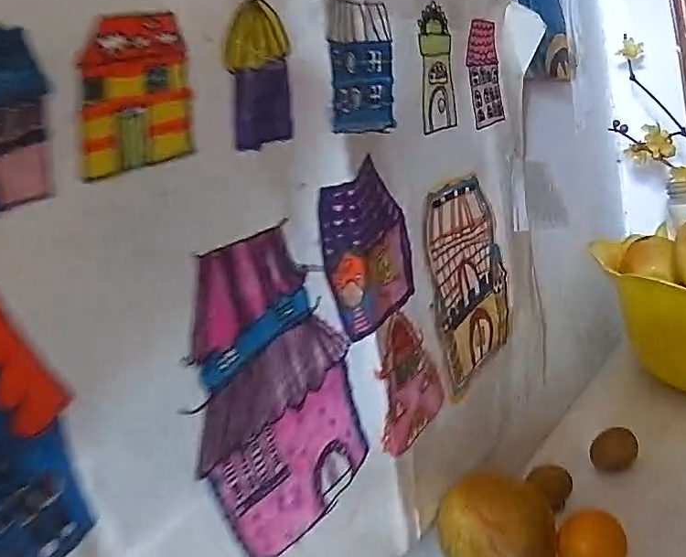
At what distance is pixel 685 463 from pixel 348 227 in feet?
0.84

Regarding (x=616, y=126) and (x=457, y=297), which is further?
(x=616, y=126)

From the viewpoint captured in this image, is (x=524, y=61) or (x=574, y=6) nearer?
(x=524, y=61)

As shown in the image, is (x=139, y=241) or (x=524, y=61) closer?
(x=139, y=241)

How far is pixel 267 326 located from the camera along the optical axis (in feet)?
0.77

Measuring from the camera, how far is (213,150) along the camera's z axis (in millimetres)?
211

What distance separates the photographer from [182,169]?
0.663ft

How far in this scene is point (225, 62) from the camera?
0.693 ft

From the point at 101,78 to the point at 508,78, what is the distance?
0.27 metres

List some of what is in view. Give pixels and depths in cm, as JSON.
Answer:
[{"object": "brownish-yellow fruit", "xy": [498, 548], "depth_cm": 27.1}]

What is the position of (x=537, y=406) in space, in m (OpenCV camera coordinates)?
(0.127, 0.082, 0.423)

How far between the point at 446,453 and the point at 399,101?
0.17 m

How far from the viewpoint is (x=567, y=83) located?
47.3 centimetres

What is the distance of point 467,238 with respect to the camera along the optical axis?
0.34m

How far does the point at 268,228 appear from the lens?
234mm

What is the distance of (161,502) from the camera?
0.20 metres

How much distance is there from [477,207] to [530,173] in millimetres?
91

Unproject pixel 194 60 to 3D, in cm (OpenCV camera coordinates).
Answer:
(-4.7, -6.9, 20.1)
